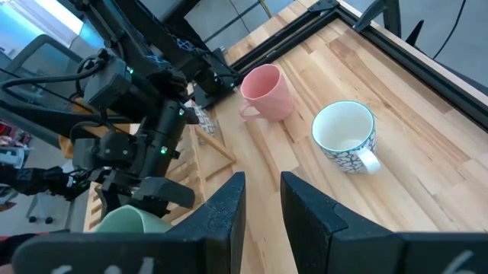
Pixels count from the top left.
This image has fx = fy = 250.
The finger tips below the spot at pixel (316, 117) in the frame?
Yes.
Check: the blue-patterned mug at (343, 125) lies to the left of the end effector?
no
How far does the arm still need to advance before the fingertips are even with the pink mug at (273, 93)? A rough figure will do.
Still 37cm.
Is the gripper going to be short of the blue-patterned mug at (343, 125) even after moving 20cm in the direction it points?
yes
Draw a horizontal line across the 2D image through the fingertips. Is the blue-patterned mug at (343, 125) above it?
Yes.
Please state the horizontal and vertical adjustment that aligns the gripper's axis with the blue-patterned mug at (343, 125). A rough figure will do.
Shift 15cm right and 6cm down.
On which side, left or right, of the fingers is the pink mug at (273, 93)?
For the pink mug at (273, 93), it's right.
